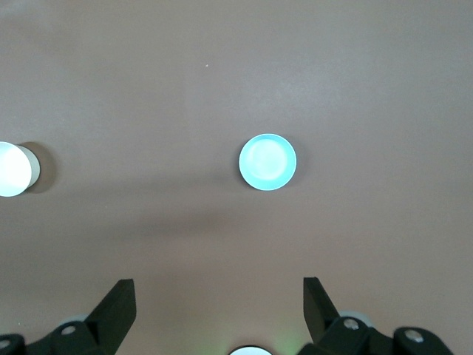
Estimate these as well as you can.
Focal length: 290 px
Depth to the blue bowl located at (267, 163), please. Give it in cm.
That's 63.2 centimetres.
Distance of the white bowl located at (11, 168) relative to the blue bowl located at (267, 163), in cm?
Just about 54.3 centimetres.
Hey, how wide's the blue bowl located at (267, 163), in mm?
The blue bowl located at (267, 163): about 125 millimetres.
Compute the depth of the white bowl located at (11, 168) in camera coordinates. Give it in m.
Around 0.597 metres.
